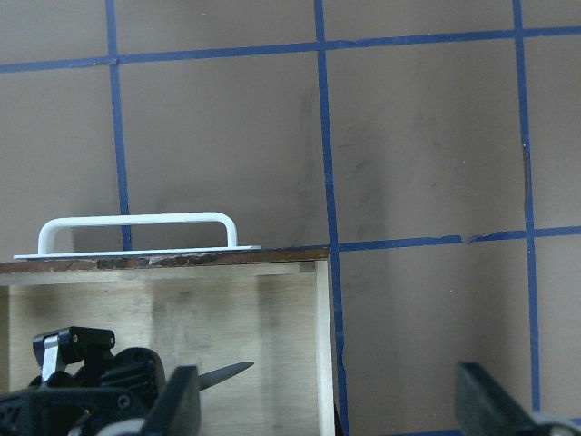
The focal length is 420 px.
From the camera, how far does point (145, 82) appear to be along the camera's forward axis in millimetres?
492

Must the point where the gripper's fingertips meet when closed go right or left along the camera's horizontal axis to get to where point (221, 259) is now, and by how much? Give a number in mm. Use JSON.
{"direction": "left", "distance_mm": 69}

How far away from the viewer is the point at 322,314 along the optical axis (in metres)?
0.358

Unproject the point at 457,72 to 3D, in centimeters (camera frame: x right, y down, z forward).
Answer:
(19.4, -17.1, 50.0)

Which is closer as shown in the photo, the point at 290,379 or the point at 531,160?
the point at 290,379

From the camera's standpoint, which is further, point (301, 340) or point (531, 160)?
point (531, 160)

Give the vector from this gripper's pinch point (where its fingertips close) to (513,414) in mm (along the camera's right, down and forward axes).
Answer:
(47, -7, -49)

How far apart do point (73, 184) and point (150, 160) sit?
0.094m

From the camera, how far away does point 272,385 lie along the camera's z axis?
387 mm

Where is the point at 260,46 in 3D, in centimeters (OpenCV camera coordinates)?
(-4.2, -19.9, 49.4)

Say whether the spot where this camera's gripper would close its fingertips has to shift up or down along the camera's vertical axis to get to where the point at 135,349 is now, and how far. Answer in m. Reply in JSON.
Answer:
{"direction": "down", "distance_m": 0.041}

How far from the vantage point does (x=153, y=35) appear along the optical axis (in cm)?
49.0

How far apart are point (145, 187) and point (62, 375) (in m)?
0.270

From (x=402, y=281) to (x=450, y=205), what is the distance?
0.108 metres

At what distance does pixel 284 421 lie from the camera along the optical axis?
38.5cm

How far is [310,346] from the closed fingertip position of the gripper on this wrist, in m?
0.239

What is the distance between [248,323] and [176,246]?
16.0cm

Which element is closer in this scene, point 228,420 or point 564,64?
point 228,420

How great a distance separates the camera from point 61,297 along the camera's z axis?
1.278 feet

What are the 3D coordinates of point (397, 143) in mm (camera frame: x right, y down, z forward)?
(121, -85, 502)

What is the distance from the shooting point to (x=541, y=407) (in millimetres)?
518

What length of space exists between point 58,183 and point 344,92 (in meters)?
0.355

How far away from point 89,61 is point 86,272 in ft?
0.938

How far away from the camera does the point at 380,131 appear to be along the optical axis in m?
0.501

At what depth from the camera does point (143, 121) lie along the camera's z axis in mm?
494
